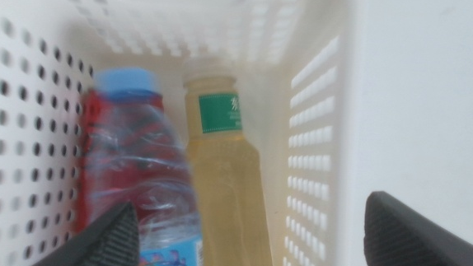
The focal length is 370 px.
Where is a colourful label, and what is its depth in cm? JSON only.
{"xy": [219, 105], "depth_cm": 26.0}
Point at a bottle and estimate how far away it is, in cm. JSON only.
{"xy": [222, 156], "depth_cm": 25.8}
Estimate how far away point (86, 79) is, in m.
0.28
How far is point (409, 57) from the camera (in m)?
0.33
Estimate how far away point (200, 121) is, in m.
0.26
